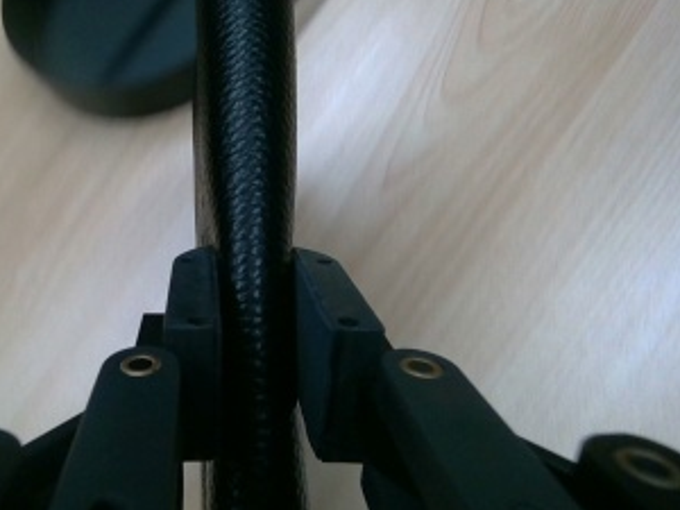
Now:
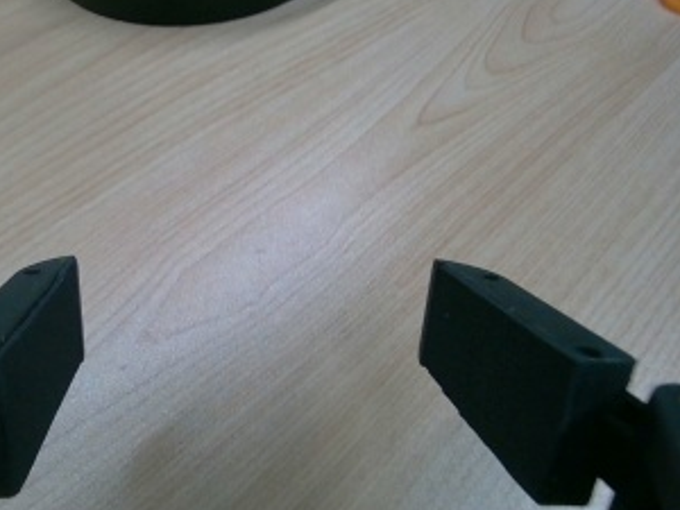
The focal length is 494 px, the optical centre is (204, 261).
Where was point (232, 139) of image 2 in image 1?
hidden
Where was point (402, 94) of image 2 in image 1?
[370, 147]
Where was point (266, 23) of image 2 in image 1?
hidden
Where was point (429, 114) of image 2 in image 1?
[395, 166]
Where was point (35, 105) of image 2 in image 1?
[79, 235]
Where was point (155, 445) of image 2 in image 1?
hidden
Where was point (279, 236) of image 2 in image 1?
hidden
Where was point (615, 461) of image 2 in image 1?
on the gripper
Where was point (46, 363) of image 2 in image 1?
on the gripper
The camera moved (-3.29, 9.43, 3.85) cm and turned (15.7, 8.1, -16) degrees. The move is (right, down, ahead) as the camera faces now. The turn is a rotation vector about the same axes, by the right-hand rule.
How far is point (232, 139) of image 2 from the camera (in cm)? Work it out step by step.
In image 1: hidden, so can't triangulate
Depth ≈ 18.2 cm
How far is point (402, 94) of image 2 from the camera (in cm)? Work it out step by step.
In image 1: (370, 147)
Lens distortion: small
Corrected for the turn = (370, 147) rotated by (-15.7, -8.1, 16) degrees = (299, 322)
Disparity in y = 322 − 94 = 228 px
Pixels from centre = 322 − 261 = 61 px
Depth = (focal length × move down − pixels from centre × move ahead) ÷ disparity = (494 × 9.43 − 61 × 3.85) ÷ 228 = (4658.42 − 234.85) ÷ 228 = 4423.57 ÷ 228 = 19.4 cm
